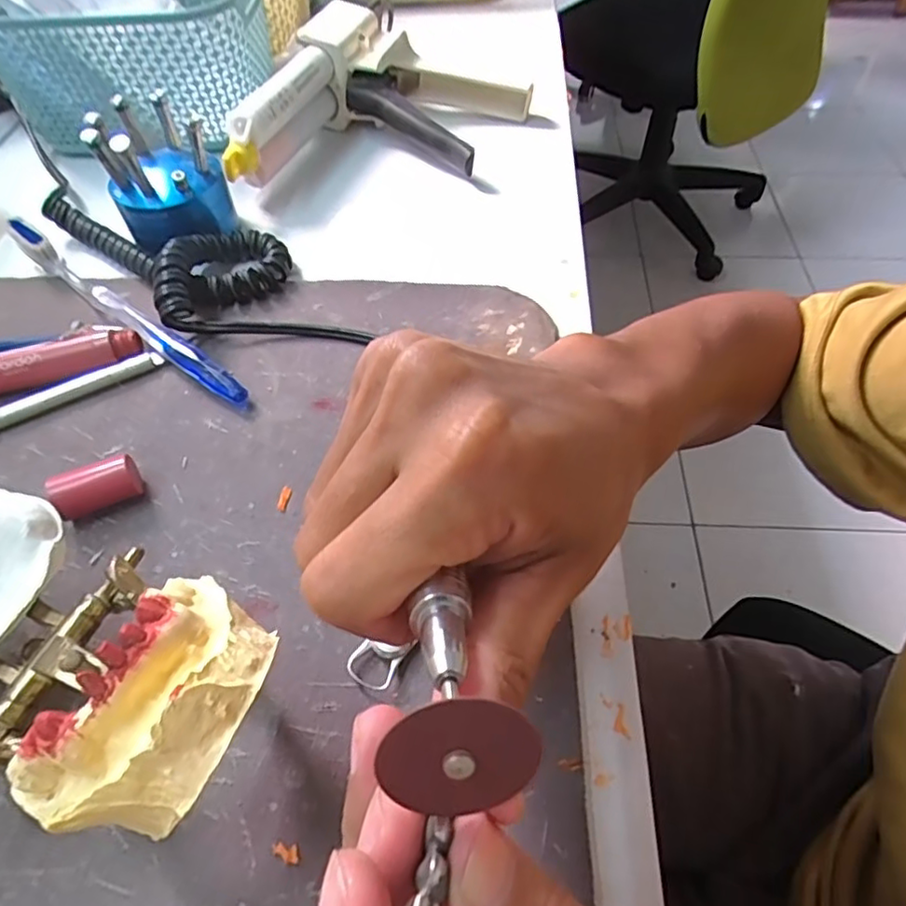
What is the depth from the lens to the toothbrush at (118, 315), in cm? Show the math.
Edges: (7, 226), (249, 405)
Physical size across the view ≈ 14.8 cm
Size in the image = √((249 - 7)² + (405 - 226)²) = 301 px
Focal length ≈ 610 px
Depth = focal length × physical size / size in the image = 610 × 14.8 / 301 = 30.0 cm
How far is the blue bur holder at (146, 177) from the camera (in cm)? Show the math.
Edges: (118, 93), (194, 235)
Physical size across the view ≈ 8.6 cm
Size in the image = √((194 - 118)² + (235 - 93)²) = 161 px
Depth = focal length × physical size / size in the image = 610 × 8.6 / 161 = 32.6 cm
